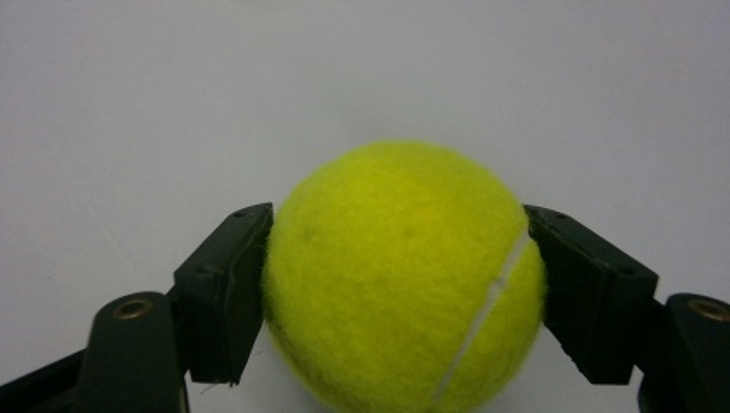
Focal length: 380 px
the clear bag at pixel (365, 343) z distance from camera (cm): clear bag not visible
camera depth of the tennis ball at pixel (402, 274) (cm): 6.7
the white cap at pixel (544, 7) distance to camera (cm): not found
